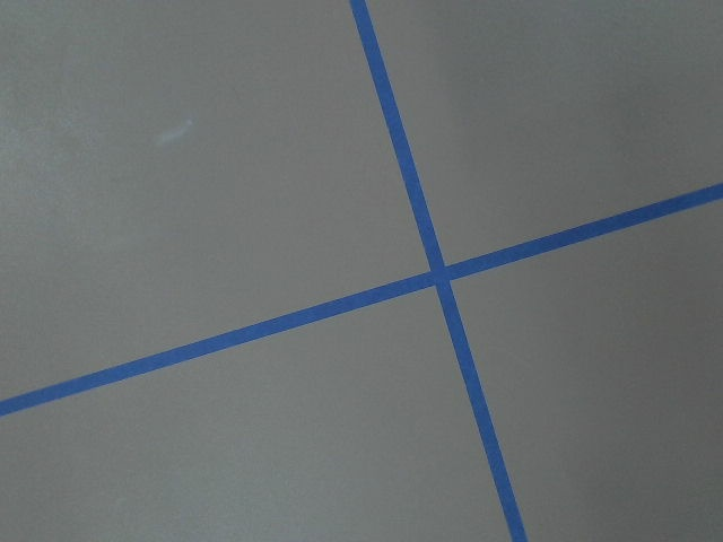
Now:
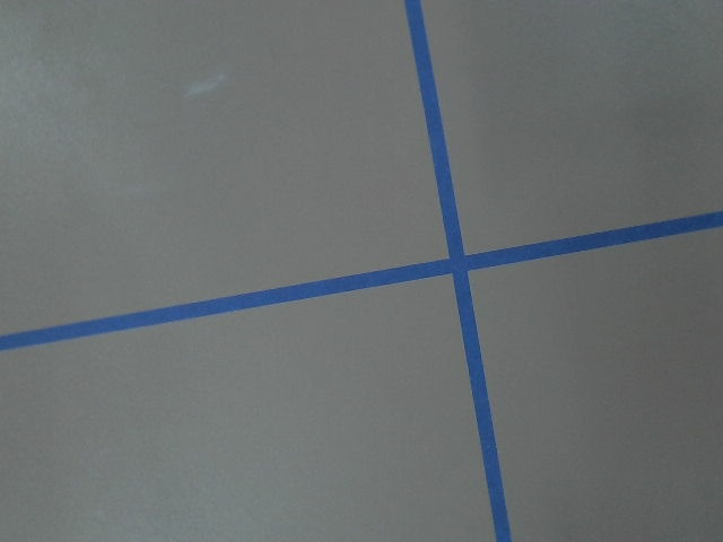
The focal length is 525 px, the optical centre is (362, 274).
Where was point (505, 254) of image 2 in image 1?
[485, 260]
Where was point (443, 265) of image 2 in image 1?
[425, 279]
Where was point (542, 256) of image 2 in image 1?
[521, 258]
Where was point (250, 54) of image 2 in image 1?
[214, 98]
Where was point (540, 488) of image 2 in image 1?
[548, 485]
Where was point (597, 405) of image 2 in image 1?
[593, 398]
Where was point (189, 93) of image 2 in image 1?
[160, 141]
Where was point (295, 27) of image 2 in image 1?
[254, 66]
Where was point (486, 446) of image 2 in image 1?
[490, 450]
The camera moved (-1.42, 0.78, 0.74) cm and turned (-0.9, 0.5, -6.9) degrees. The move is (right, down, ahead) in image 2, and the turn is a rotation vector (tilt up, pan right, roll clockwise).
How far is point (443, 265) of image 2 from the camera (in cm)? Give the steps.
Same point in image 1: (425, 279)
Lens distortion: small
Corrected for the turn = (425, 279) rotated by (0.9, -0.5, 6.9) degrees = (420, 278)
Disparity in x = 420 - 443 = -23 px
Pixels from centre = 420 - 362 = 58 px
Depth = (focal length * move right - pixels from centre * move ahead) / disparity = (525 * (-1.42) - 58 * 0.74) / (-23) = (-745.5 - 42.92) / (-23) = -788.42 / (-23) = 34.3 cm
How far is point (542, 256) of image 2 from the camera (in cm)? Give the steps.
Same point in image 1: (521, 258)
Lens distortion: small
Corrected for the turn = (521, 258) rotated by (0.9, -0.5, 6.9) degrees = (517, 269)
Disparity in x = 517 - 542 = -25 px
Pixels from centre = 517 - 362 = 155 px
Depth = (focal length * move right - pixels from centre * move ahead) / disparity = (525 * (-1.42) - 155 * 0.74) / (-25) = (-745.5 - 114.7) / (-25) = -860.2 / (-25) = 34.4 cm
